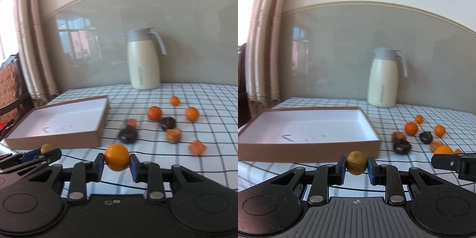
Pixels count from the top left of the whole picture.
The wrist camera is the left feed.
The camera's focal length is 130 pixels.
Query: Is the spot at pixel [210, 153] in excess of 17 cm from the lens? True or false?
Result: true
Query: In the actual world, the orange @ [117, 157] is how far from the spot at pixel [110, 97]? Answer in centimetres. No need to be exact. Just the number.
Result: 44
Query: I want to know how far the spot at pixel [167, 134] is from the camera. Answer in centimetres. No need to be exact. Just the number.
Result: 27
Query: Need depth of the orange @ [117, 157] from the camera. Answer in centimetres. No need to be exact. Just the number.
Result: 13
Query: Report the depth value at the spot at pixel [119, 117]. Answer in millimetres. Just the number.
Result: 403
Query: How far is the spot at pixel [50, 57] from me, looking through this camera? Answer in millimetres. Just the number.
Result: 758
